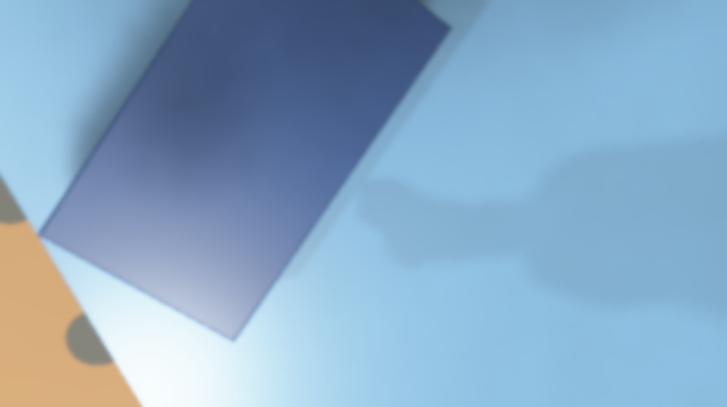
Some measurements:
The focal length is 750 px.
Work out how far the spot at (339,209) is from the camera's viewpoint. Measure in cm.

about 21.4 cm

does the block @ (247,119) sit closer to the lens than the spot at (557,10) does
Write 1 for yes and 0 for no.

1

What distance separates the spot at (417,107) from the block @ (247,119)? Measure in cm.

about 5.8 cm

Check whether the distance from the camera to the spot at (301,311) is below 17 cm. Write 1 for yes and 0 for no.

0

